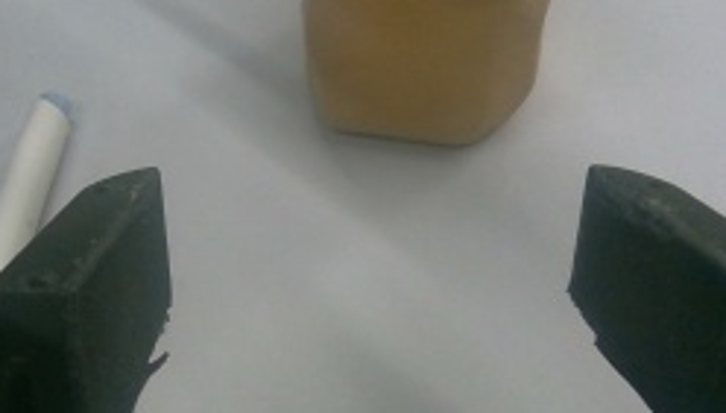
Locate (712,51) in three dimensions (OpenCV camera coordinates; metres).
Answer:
(0.120, -0.053, 0.225)

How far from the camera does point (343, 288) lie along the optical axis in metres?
0.165

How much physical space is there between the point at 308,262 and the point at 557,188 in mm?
75

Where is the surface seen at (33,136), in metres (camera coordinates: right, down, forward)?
(-0.095, -0.020, 0.179)

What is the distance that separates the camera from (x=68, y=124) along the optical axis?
190 millimetres

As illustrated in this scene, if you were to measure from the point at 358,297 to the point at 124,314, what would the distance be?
0.090m

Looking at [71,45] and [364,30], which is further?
[71,45]

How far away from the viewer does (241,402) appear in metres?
0.146

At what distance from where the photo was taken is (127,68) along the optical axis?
0.213 meters

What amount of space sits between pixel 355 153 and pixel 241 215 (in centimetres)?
3.9

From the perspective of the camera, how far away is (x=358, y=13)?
154mm

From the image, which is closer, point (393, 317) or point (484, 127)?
point (393, 317)

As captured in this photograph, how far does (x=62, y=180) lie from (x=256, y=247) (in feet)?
0.209

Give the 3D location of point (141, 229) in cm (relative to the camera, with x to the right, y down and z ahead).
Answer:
(-3.1, 0.3, 8.7)

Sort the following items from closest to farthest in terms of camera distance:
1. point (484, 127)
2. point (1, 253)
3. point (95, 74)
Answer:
point (1, 253) < point (484, 127) < point (95, 74)

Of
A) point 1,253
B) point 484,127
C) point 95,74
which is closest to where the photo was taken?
point 1,253

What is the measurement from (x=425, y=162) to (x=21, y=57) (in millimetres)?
144

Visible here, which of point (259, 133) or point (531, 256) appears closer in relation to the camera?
point (531, 256)

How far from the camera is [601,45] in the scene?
0.225m

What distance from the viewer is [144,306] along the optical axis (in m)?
0.088

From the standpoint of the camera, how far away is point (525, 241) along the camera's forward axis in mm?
175

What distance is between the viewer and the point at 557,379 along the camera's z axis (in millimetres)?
152

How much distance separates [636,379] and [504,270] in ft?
0.266
